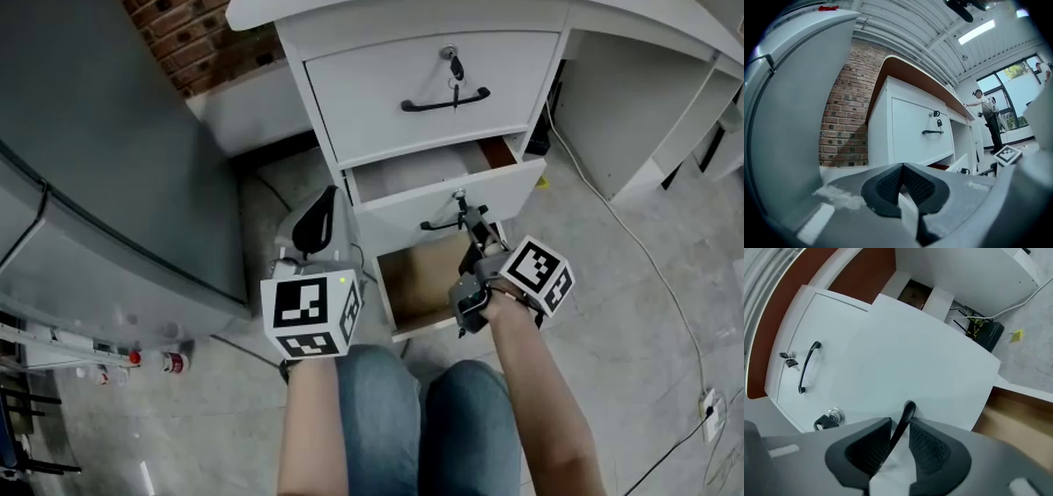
From where this photo was taken, how far away is the handle bar @ (903, 419)? The handle bar @ (903, 419) sits about 10.6 cm away.
More than 10 cm between the camera and the point at (838, 329)? Yes
Which one is more distant from the lens: the point at (986, 347) or the point at (820, 296)? The point at (986, 347), it's more distant.
Is the point at (832, 319) less than 9 cm from the camera? No
between the point at (931, 296) and the point at (813, 293) which is further from camera The point at (931, 296) is farther.
